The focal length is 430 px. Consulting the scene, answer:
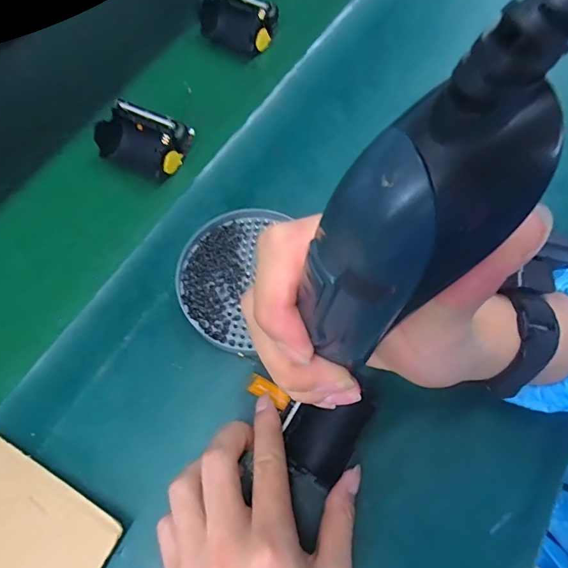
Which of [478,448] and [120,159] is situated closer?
[478,448]

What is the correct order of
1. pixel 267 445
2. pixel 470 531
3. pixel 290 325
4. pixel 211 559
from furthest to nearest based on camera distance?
pixel 470 531 > pixel 267 445 > pixel 211 559 > pixel 290 325

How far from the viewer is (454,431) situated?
1.001 ft

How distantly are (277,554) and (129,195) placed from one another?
0.306 m

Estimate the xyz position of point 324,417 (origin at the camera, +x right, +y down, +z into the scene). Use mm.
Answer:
(29, 96, 310)

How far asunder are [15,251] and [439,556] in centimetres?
40.6

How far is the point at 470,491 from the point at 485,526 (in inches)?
0.87

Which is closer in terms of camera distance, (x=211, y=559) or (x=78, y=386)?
(x=211, y=559)

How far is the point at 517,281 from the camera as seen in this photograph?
0.222 metres

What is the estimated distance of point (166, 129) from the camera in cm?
38.0

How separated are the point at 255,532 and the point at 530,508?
19.2 cm

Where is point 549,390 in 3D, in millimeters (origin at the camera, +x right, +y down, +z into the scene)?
(162, 65, 262)

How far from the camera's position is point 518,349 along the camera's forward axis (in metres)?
0.213

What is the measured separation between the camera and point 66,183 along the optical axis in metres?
0.397

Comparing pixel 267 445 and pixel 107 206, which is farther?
pixel 107 206

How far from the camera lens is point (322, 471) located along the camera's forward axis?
0.962ft

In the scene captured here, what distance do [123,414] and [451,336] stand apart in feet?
0.819

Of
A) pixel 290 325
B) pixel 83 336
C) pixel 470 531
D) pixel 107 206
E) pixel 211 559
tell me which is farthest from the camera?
pixel 107 206

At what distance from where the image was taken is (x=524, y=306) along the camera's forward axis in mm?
219

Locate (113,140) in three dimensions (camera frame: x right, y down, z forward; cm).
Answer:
(-15.7, -13.3, 39.7)

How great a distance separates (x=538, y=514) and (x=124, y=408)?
0.294 m

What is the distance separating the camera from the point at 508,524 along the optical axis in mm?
285

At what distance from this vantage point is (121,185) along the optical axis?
38.9 cm
